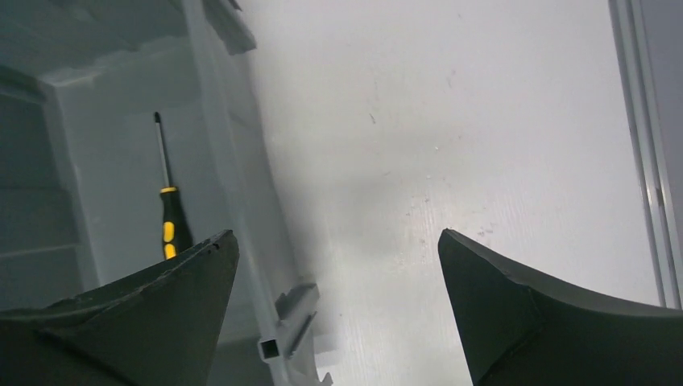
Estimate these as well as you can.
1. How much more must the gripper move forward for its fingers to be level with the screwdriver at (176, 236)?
About 0.137 meters.
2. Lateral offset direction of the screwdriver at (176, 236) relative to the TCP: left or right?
Left.
